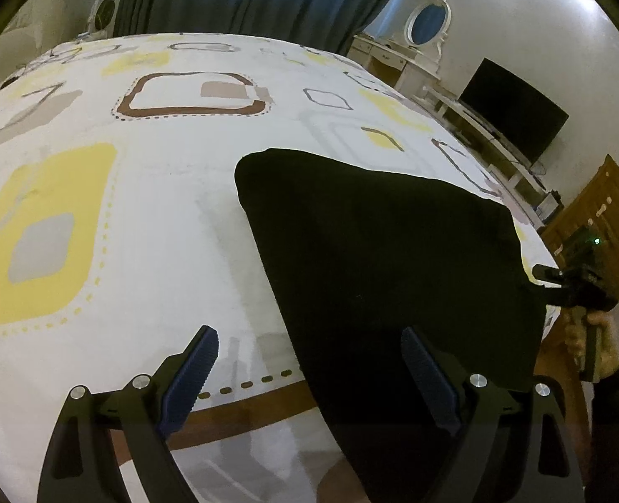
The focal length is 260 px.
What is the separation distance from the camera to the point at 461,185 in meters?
0.462

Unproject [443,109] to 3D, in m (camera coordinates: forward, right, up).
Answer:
(1.640, 1.086, 1.160)

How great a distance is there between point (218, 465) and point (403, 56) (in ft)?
8.903

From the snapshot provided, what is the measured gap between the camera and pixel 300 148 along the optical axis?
30.6 centimetres

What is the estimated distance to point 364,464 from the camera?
3.92 inches

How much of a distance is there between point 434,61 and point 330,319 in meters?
2.868

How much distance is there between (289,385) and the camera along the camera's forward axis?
0.134 meters

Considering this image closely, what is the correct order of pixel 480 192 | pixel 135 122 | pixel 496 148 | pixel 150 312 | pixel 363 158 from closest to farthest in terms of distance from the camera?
1. pixel 150 312
2. pixel 135 122
3. pixel 363 158
4. pixel 480 192
5. pixel 496 148

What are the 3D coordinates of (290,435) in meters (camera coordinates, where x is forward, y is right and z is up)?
(0.115, -0.010, -0.102)

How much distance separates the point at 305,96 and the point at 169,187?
40.1cm

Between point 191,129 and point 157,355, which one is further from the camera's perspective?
point 191,129

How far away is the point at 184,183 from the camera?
20.3cm

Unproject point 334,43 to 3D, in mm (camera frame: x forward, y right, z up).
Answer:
(2342, 305, 2536)

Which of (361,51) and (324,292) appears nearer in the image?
(324,292)

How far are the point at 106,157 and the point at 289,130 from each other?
9.53 inches

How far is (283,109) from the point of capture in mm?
378

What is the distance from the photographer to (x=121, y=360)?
0.343 feet

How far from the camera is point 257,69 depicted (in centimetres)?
52.6

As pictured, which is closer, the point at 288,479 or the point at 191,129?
the point at 288,479

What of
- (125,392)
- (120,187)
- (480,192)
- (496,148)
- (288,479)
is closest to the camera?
(125,392)

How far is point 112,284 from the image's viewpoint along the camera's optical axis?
0.420ft

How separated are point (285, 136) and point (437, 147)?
46.6cm

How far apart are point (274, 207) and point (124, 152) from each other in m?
0.188
